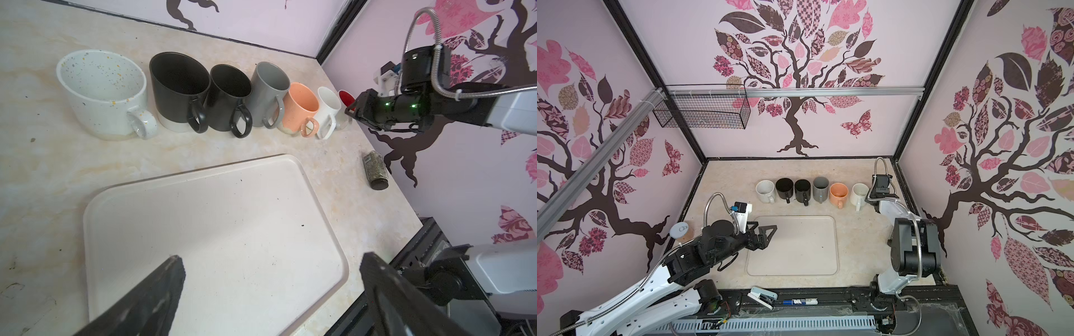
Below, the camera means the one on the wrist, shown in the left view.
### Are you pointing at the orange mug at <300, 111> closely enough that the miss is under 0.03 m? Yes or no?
No

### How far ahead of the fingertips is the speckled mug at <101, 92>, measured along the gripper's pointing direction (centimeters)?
Roughly 25.5 cm

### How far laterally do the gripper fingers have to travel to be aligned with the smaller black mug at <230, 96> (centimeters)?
6.9 cm to the left

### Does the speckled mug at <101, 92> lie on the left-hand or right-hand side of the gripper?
Left

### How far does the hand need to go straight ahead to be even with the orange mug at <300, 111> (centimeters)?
Roughly 36.1 cm

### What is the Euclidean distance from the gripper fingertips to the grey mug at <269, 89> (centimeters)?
Roughly 33.0 cm

